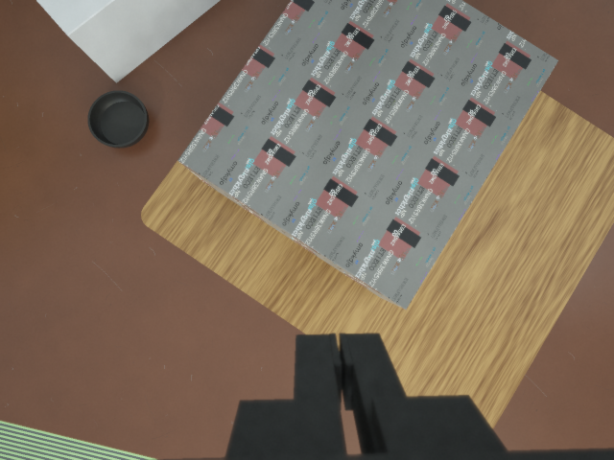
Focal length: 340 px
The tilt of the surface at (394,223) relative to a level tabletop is 0 deg.
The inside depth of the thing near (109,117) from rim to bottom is 0.012 m.
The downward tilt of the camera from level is 85 deg.
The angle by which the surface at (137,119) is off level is 0 deg.
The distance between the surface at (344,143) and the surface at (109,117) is 0.246 m.
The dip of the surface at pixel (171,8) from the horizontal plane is 90 deg.
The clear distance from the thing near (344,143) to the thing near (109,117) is 0.074 m.
